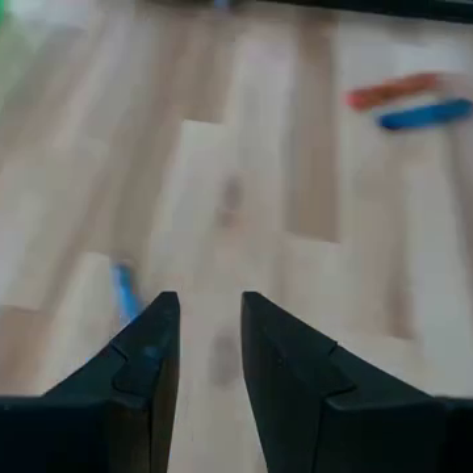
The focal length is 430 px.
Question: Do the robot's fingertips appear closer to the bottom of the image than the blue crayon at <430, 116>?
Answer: Yes.

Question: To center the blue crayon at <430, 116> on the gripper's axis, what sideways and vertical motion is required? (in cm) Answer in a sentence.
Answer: To line the gripper up with the blue crayon at <430, 116> in its own frame, it should move 21 cm to the right and 3 cm up.

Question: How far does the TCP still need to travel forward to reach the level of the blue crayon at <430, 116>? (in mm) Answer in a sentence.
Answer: For the fingertips to be even with the blue crayon at <430, 116>, the arm must advance 287 mm.

